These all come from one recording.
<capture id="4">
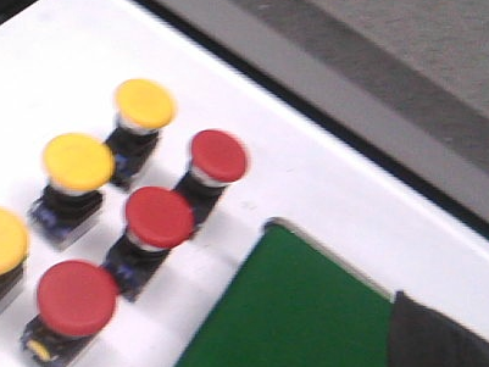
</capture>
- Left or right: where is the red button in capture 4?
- left
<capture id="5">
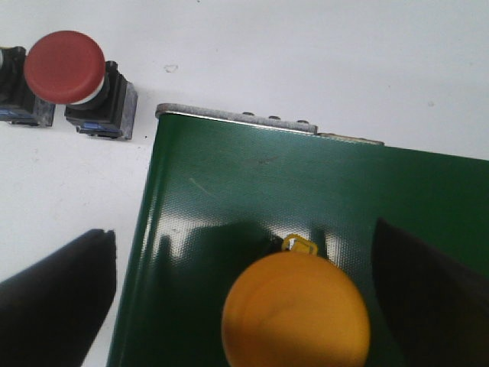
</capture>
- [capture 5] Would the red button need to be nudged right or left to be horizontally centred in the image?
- right
